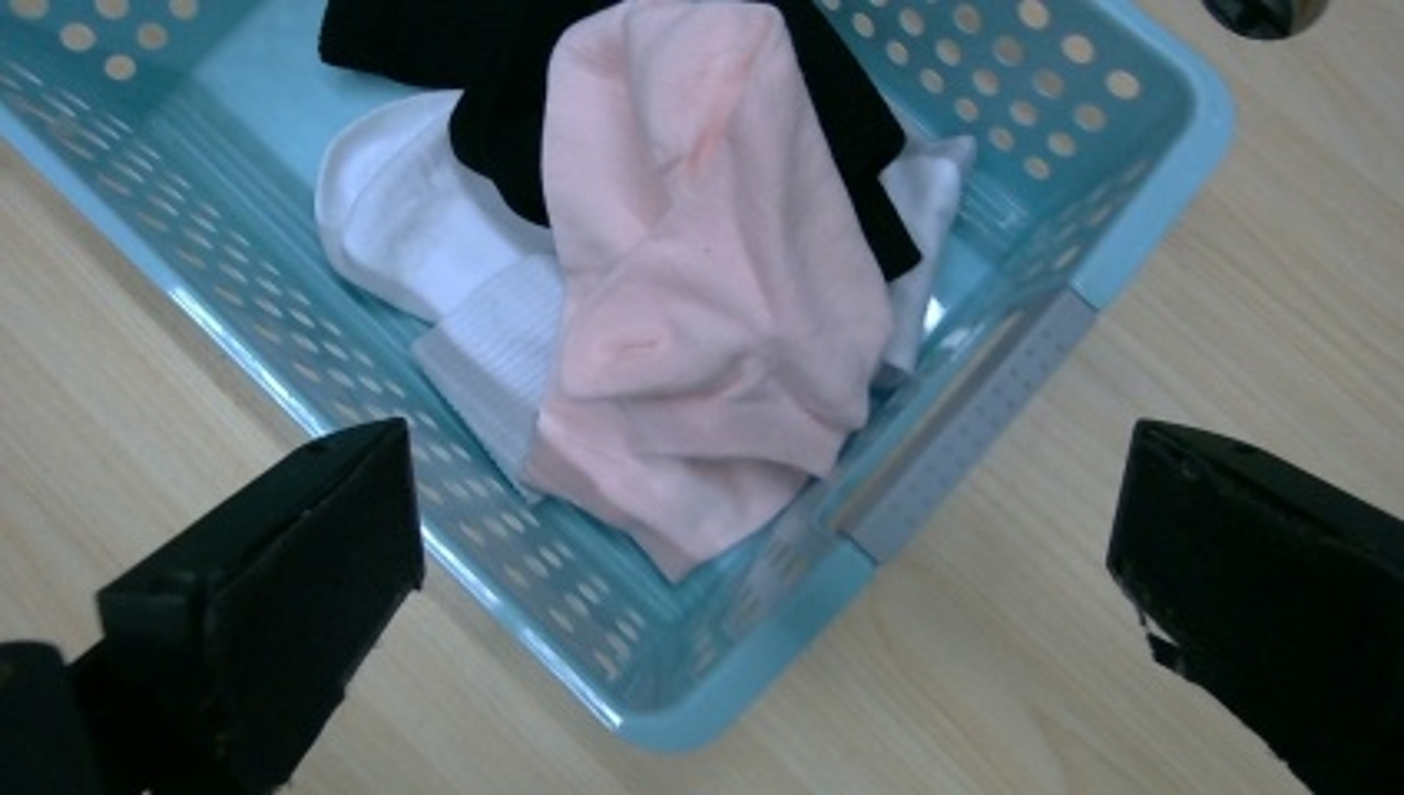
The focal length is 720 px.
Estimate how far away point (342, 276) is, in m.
0.255
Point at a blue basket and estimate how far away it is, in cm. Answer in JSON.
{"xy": [177, 107], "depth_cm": 26.3}
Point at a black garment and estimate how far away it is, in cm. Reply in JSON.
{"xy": [475, 44], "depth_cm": 25.5}
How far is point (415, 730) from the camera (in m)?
0.238
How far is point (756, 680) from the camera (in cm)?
15.8
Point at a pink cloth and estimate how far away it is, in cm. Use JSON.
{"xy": [723, 319], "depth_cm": 20.0}
